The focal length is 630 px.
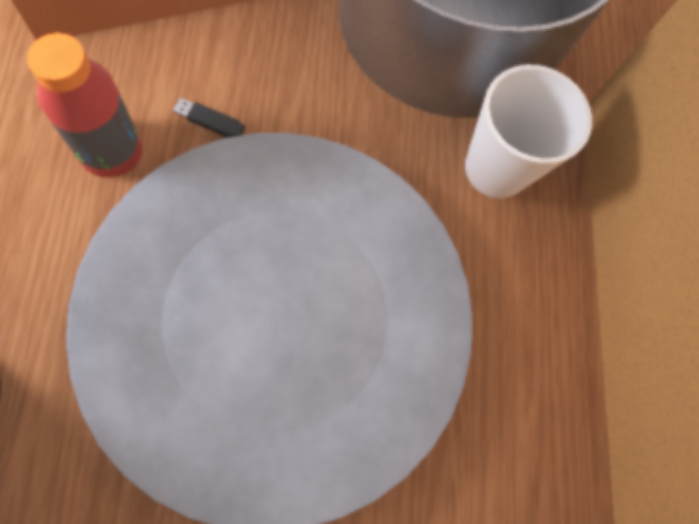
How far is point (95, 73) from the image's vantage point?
1.214 ft

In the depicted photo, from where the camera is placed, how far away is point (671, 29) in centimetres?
38.8

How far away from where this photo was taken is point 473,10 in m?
0.52

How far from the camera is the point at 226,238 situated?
17.54 inches

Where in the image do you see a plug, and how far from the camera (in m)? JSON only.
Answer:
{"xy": [209, 118], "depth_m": 0.465}

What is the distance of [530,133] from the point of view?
466 mm

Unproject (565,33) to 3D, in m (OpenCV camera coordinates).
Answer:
(0.141, -0.150, 0.403)

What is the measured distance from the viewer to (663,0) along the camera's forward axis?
54.8cm

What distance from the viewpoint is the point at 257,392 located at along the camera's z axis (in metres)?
0.42

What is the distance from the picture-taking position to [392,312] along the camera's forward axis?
0.44 meters

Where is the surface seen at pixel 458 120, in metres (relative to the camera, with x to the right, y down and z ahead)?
(0.087, -0.113, 0.494)

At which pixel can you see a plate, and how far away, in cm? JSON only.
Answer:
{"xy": [268, 333], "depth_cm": 43.0}
